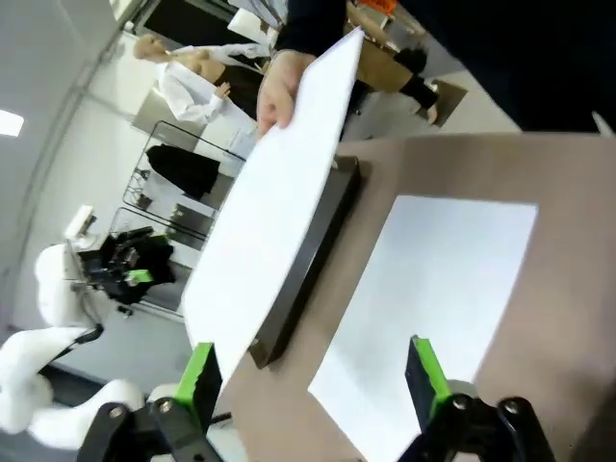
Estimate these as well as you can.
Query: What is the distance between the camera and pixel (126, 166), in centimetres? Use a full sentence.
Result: Measured from the camera, pixel (126, 166) is 382.2 cm away.
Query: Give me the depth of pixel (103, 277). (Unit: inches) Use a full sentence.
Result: The range from the camera to pixel (103, 277) is 21.8 in.
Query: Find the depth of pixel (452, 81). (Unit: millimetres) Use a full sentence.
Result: The distance from the camera to pixel (452, 81) is 1792 mm.
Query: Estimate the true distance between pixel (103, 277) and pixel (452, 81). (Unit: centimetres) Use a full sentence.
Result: Pixel (103, 277) and pixel (452, 81) are 201.8 cm apart.
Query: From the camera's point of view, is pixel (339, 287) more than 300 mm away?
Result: Yes.
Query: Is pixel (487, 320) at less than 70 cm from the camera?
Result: Yes.
